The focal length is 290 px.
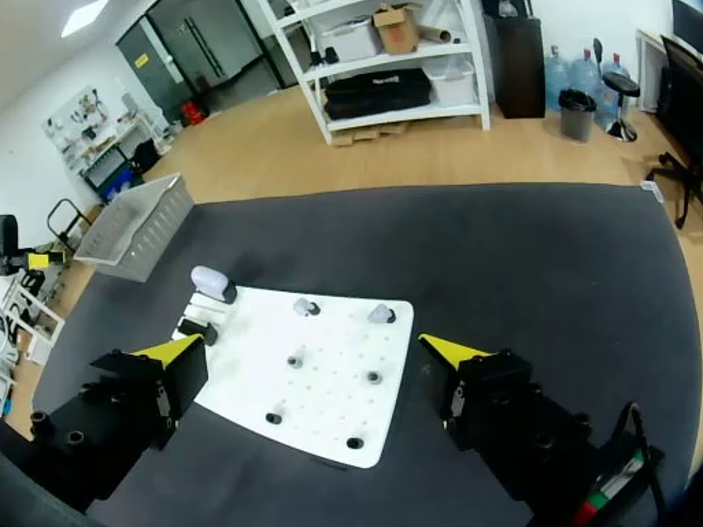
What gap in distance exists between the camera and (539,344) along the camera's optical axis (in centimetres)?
21.6

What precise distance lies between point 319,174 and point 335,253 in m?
1.580

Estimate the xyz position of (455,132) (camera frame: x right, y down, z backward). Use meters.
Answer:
(0.703, -0.840, -1.678)

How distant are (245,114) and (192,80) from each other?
1.429 meters

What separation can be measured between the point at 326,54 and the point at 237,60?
2641 millimetres

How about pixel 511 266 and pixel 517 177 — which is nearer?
pixel 511 266

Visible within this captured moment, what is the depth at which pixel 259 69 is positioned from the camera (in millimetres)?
3243

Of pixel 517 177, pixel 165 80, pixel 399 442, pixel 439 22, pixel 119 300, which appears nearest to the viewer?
pixel 399 442

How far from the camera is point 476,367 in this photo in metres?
0.075

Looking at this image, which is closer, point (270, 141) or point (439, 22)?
point (439, 22)

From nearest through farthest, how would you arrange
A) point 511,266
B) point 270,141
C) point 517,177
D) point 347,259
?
1. point 511,266
2. point 347,259
3. point 517,177
4. point 270,141

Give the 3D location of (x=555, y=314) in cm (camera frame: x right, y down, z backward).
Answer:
(19.6, 5.2, -22.5)

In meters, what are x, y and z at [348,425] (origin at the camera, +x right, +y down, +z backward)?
(0.001, 0.140, -0.223)

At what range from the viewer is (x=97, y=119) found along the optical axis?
8.919 feet

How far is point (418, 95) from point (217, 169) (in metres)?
1.921

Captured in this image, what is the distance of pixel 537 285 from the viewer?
24.8 centimetres

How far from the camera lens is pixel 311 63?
1584mm

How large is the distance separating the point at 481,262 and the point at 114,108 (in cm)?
527.2

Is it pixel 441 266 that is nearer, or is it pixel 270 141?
pixel 441 266

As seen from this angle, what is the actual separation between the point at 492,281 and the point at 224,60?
14.774ft

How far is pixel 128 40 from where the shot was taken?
2575mm

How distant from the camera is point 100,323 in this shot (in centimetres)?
41.8

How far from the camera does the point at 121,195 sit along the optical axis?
615 millimetres
